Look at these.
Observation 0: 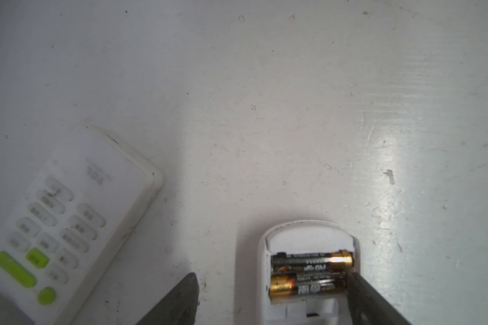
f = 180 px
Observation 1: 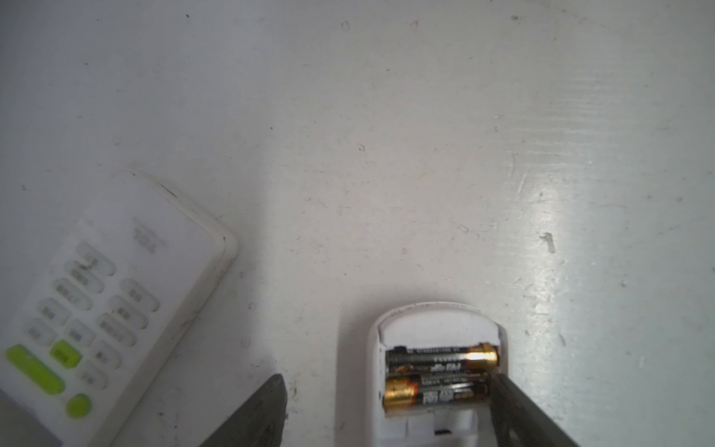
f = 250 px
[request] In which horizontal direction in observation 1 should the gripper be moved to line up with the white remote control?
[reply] left
